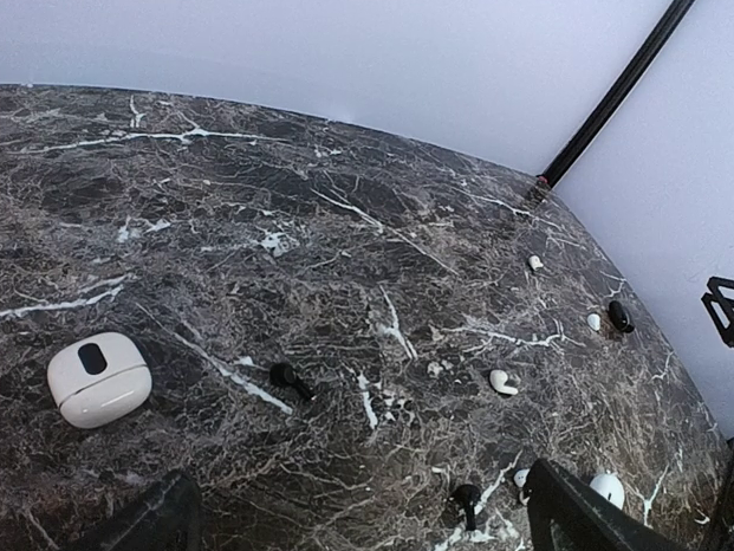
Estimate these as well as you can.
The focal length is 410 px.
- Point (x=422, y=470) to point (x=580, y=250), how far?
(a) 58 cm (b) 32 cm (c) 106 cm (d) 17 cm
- a
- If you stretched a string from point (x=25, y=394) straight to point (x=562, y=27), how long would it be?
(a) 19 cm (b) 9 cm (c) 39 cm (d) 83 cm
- d
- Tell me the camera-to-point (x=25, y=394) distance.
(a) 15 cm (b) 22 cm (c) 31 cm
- a
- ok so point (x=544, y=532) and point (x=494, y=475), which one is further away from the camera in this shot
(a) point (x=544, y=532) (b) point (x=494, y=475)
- b
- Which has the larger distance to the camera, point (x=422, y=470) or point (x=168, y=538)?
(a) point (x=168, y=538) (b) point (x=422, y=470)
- b
